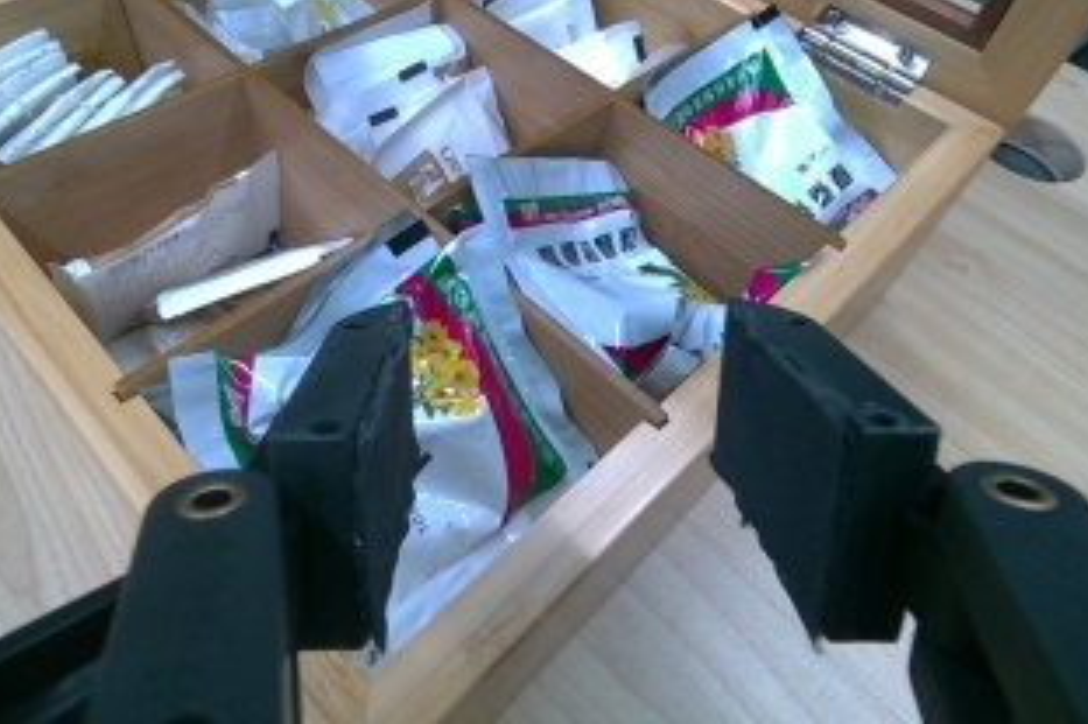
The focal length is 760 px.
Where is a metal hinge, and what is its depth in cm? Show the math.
Pixel: (848, 47)
Edges: (809, 25), (917, 82)
Size in the image = sqrt((917 - 809)^2 + (82 - 25)^2) = 122 px
True size ≈ 3.7 cm
Distance from the camera = focal length * true size / size in the image = 760 * 3.7 / 122 = 23.0 cm
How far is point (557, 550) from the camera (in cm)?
12.7
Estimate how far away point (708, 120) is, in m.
0.223
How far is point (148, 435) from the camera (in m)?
0.133
